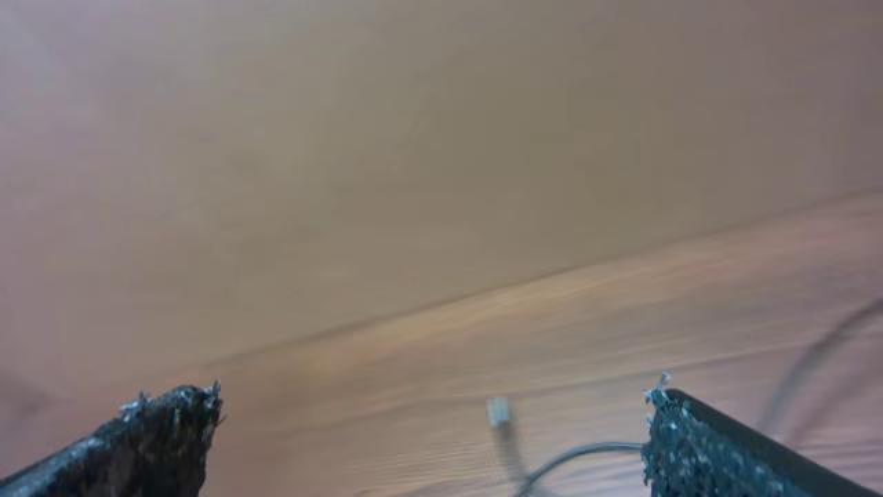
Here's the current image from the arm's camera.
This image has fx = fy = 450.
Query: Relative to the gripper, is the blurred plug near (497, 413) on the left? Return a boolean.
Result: false
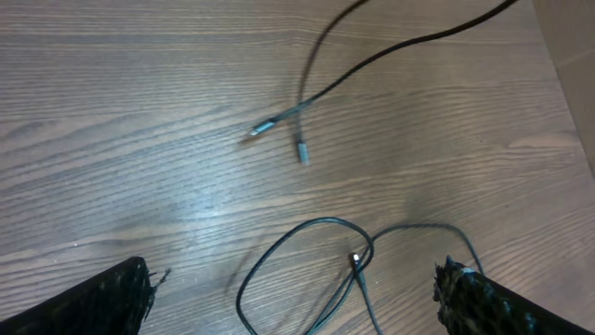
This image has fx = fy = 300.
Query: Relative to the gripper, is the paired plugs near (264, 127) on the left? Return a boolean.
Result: true
